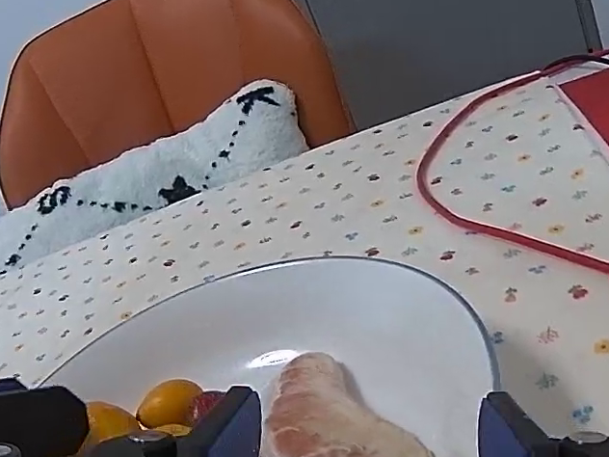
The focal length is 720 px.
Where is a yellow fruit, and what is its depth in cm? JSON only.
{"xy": [172, 398], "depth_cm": 24.8}
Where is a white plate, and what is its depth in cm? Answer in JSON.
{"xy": [412, 346], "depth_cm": 25.0}
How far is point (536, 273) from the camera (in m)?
0.300
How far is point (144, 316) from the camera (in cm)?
31.0
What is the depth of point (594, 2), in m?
1.799
